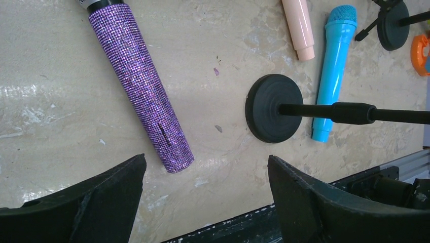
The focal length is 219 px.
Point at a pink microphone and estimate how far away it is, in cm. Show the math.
Position in the image: (299, 27)
Edge pixels: (289, 31), (310, 25)
Span in pixels = sqrt((310 - 289)^2 + (31 - 25)^2) = 22 px
True span ≈ 3.2 cm
Depth = focal length * true span / span in pixels = 219 * 3.2 / 22 = 31.9 cm
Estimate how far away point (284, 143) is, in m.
0.37
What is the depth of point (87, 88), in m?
0.23
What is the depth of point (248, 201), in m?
0.35
